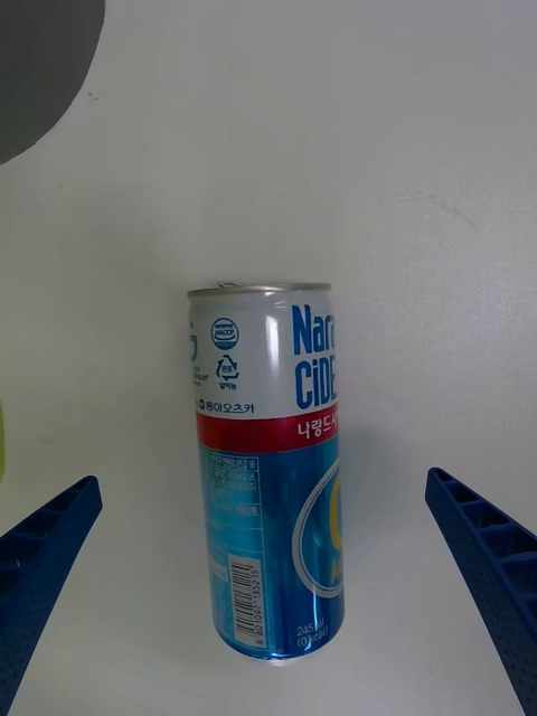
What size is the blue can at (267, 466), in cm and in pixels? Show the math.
Physical span ≈ 12.8 cm
Endpoints: (260, 285), (275, 661)
Span in pixels = √((275 − 260)² + (661 − 285)²) = 376 px
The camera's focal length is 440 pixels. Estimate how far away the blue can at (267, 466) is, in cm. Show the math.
Depth = focal length × physical span / span in pixels = 440 × 12.8 / 376 = 15.0 cm
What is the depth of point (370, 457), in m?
0.186
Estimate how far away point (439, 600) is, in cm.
18.8
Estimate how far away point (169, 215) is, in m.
0.187
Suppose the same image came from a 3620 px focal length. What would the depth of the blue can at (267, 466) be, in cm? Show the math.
Depth = focal length × physical span / span in pixels = 3620 × 12.8 / 376 = 123.2 cm
